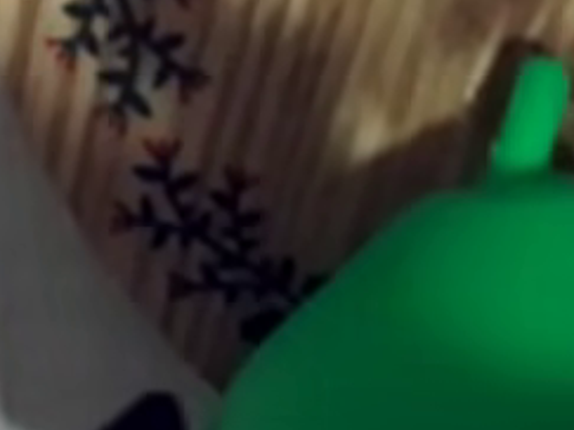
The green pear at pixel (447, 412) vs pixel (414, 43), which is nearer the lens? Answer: The green pear at pixel (447, 412) is closer.
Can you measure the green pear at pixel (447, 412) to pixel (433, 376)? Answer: About 0.4 cm, straight-line.
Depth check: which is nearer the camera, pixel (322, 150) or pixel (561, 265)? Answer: It looks like pixel (561, 265) is nearer.
